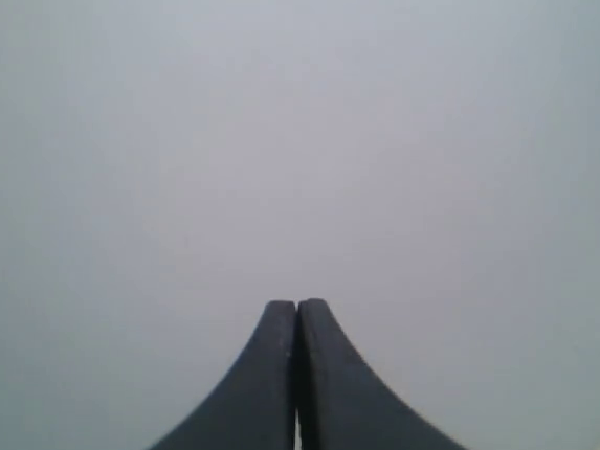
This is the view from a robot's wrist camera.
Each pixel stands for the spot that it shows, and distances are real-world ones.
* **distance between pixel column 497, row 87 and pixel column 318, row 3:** 18 centimetres
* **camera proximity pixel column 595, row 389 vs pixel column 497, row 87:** Pixel column 497, row 87
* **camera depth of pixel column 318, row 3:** 43 centimetres
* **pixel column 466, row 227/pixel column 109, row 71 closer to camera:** Pixel column 109, row 71
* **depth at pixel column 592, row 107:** 49 centimetres
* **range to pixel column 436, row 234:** 51 centimetres
